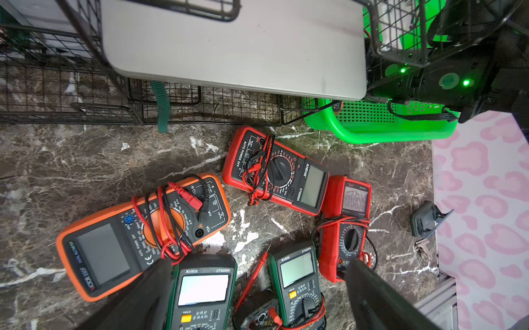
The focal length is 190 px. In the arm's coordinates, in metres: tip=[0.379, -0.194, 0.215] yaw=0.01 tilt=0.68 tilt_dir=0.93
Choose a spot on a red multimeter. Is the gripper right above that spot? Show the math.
Red multimeter: at (261, 163)
Where the gripper would land: (205, 214)
Offset right in the picture ~ 0.081 m
Offset up in the picture ~ 0.061 m
Picture right, in the arm's axes = (cos(yaw), sin(yaw)) = (cos(0.01), sin(0.01)) = (1.000, 0.010)
Picture up, in the arm's axes = (-sin(yaw), cos(yaw)) = (-0.010, 1.000)
Move = offset right * picture right + offset up * picture up = 0.081 * (1.000, 0.010) + 0.061 * (-0.010, 1.000) = (0.080, 0.062) m
Goal = tip + move = (0.379, -0.194) + (0.080, 0.062) = (0.459, -0.132) m
Distance to move = sqrt(0.080**2 + 0.062**2) = 0.101 m
Lined up (within 0.02 m)? 0.101 >= 0.02, so no
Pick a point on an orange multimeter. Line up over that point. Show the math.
Orange multimeter: at (107, 246)
Where the gripper would land: (205, 214)
Offset right in the picture ~ -0.099 m
Offset up in the picture ~ -0.026 m
Picture right, in the arm's axes = (cos(yaw), sin(yaw)) = (cos(0.01), sin(0.01)) = (1.000, 0.010)
Picture up, in the arm's axes = (-sin(yaw), cos(yaw)) = (-0.010, 1.000)
Move = offset right * picture right + offset up * picture up = -0.099 * (1.000, 0.010) + (-0.026) * (-0.010, 1.000) = (-0.099, -0.027) m
Goal = tip + move = (0.379, -0.194) + (-0.099, -0.027) = (0.280, -0.221) m
Distance to move = sqrt((-0.099)**2 + (-0.027)**2) = 0.103 m
Already lined up (within 0.02 m)? 0.103 >= 0.02, so no
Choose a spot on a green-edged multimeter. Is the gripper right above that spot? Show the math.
Green-edged multimeter: at (293, 266)
Where the gripper would land: (205, 214)
Offset right in the picture ~ 0.146 m
Offset up in the picture ~ -0.096 m
Picture right, in the arm's axes = (cos(yaw), sin(yaw)) = (cos(0.01), sin(0.01)) = (1.000, 0.010)
Picture up, in the arm's axes = (-sin(yaw), cos(yaw)) = (-0.010, 1.000)
Move = offset right * picture right + offset up * picture up = 0.146 * (1.000, 0.010) + (-0.096) * (-0.010, 1.000) = (0.147, -0.095) m
Goal = tip + move = (0.379, -0.194) + (0.147, -0.095) = (0.526, -0.289) m
Distance to move = sqrt(0.147**2 + (-0.095)**2) = 0.175 m
Lined up (within 0.02 m)? 0.175 >= 0.02, so no
